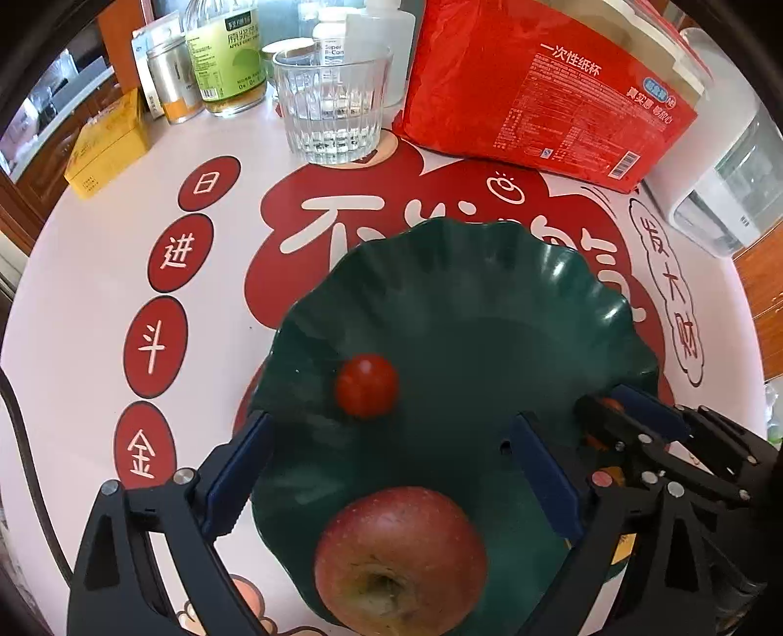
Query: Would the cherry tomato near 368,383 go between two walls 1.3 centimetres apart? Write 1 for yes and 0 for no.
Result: 0
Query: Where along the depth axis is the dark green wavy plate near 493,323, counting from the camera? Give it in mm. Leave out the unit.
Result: 157
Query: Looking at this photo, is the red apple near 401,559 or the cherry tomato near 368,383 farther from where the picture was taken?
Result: cherry tomato
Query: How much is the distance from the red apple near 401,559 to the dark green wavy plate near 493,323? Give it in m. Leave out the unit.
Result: 0.124
